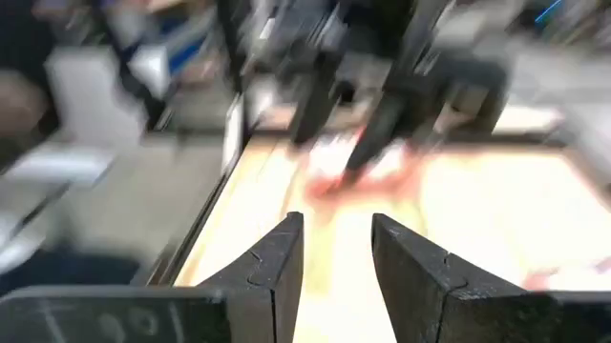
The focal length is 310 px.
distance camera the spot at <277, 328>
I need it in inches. Around 2.7 inches
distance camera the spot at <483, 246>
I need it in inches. Around 19.7 inches
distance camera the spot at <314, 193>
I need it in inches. Around 25.0 inches
